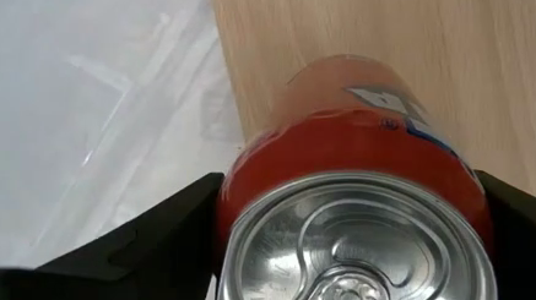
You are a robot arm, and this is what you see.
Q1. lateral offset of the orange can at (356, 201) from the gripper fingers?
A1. 0.1 cm right

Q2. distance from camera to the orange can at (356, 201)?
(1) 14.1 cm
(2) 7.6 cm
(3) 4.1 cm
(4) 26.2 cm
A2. 2

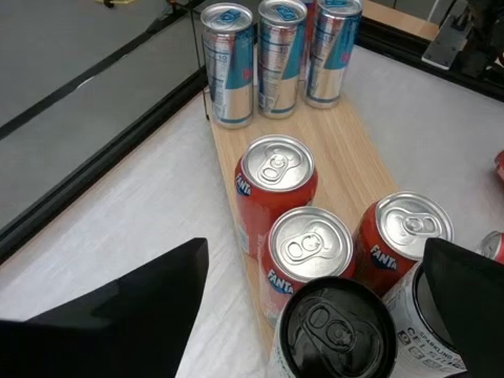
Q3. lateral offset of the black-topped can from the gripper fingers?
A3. 1.5 cm right

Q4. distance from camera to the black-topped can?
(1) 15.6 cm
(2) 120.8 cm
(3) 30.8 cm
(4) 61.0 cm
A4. 1

